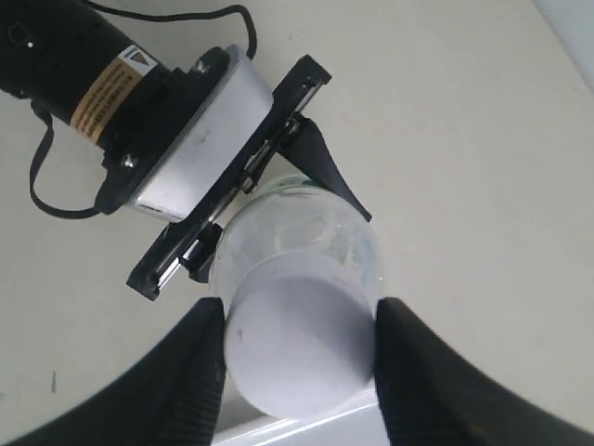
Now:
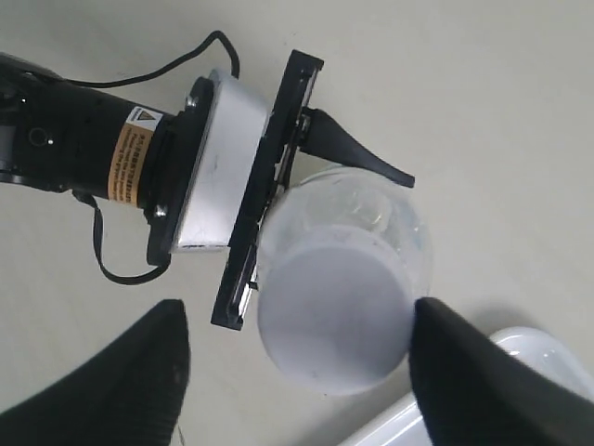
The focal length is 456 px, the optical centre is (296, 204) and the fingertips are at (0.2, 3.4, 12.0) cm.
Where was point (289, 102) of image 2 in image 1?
[285, 102]
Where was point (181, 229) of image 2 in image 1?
[145, 187]
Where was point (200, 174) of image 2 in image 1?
[185, 141]
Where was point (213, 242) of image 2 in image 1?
[172, 212]
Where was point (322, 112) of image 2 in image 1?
[313, 124]
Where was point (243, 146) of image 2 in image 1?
[237, 130]
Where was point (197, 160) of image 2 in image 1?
[187, 126]
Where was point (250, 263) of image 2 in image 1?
[188, 240]
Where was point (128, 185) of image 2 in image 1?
[96, 119]
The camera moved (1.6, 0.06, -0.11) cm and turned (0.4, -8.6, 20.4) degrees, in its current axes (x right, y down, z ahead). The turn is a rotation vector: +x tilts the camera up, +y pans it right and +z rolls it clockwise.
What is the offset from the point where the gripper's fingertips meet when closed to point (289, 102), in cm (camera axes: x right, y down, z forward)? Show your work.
Match in image 1: (285, 102)
Lens distortion: small
Without the rotation = (285, 102) rotated by (-0.4, 8.6, -20.4) degrees = (318, 103)
Shift in x = 318 − 289 = 29 px
Pixels from centre = 318 − 296 = 22 px
Depth = (focal length × move right − pixels from centre × move ahead) / shift = (456 × 1.6 − 22 × (-0.11)) / 29 = (729.6 − (-2.42)) / 29 = 732.02 / 29 = 25.2 cm
Right of the camera = (x − centre x) × depth / focal length = (289 − 296) × 25.2 / 456 = -0.4 cm
Down from the camera = (y − centre y) × depth / focal length = (102 − 204) × 25.2 / 456 = -5.6 cm
Offset = (right, down, depth) − fingertips = (-0.4, -5.6, 25.2) − (0.2, 3.4, 12.0) = (-0.6, -9.0, 13.2) cm
Between the fingers? no
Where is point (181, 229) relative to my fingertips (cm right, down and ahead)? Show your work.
Match in image 1: (145, 187)
Lens distortion: small
Without the rotation = (145, 187) rotated by (-0.4, 8.6, -20.4) degrees = (220, 231)
Shift in x = 220 − 181 = 39 px
Pixels from centre = 220 − 296 = -76 px
Depth = (focal length × move right − pixels from centre × move ahead) / shift = (456 × 1.6 − (-76) × (-0.11)) / 39 = (729.6 − 8.36) / 39 = 721.24 / 39 = 18.5 cm
Right of the camera = (x − centre x) × depth / focal length = (181 − 296) × 18.5 / 456 = -4.7 cm
Down from the camera = (y − centre y) × depth / focal length = (229 − 204) × 18.5 / 456 = 1.0 cm
Offset = (right, down, depth) − fingertips = (-4.7, 1.0, 18.5) − (0.2, 3.4, 12.0) = (-4.9, -2.4, 6.5) cm
Between the fingers? no
